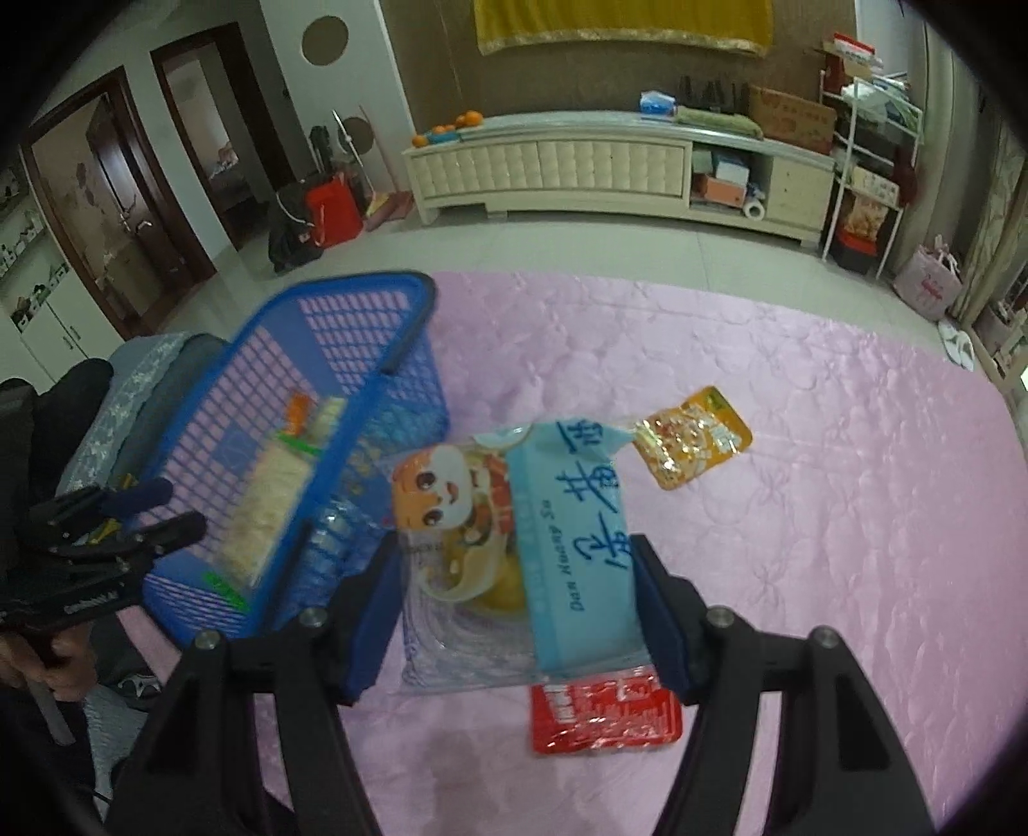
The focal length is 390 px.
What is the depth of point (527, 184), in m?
1.322
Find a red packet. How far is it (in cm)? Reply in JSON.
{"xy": [622, 709], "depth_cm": 18.6}
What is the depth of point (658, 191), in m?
1.206
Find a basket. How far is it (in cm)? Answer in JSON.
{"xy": [351, 337], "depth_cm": 30.0}
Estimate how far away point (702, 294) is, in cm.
38.1
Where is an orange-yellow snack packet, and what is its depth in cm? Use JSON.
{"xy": [680, 442], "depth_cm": 28.4}
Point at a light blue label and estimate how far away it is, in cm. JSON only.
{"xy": [569, 521], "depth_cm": 10.6}
